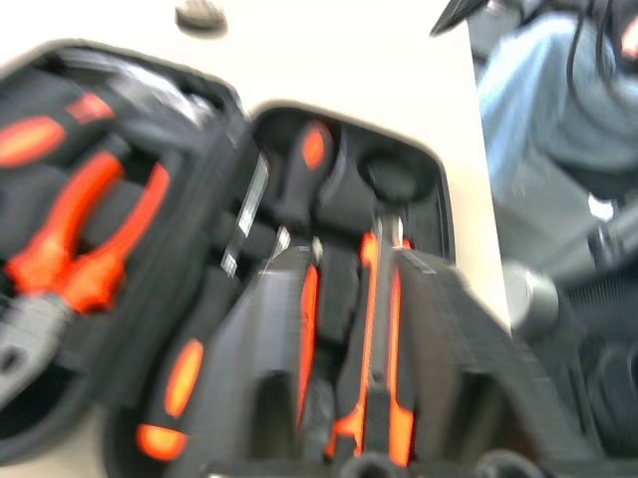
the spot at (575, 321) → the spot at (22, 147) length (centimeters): 48.4
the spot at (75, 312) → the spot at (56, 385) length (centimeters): 3.0
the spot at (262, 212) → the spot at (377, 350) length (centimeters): 10.0
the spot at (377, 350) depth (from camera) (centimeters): 19.0
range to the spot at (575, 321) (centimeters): 40.1
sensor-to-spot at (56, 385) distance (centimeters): 15.3
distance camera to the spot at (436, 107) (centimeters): 37.0
